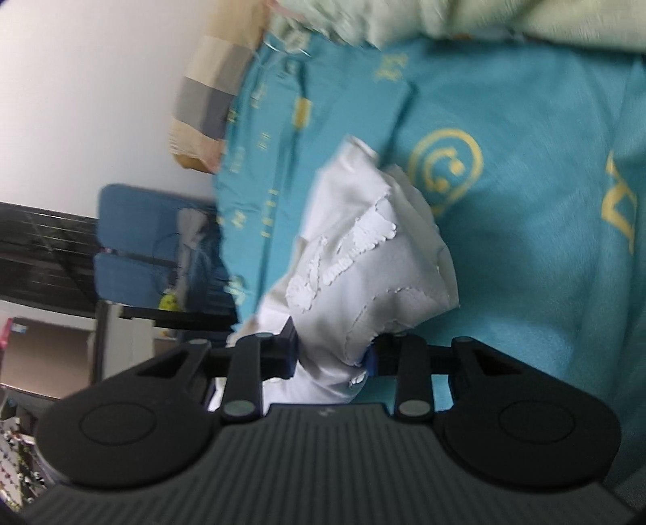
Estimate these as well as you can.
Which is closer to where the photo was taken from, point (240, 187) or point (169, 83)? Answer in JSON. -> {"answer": "point (240, 187)"}
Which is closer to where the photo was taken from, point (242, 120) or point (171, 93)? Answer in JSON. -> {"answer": "point (242, 120)"}
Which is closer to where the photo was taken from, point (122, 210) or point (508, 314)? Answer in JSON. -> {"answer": "point (508, 314)"}
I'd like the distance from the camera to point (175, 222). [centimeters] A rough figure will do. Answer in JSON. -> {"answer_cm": 133}
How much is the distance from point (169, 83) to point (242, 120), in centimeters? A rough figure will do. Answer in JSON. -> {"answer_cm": 55}
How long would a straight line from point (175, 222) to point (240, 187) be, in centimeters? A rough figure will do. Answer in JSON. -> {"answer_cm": 82}
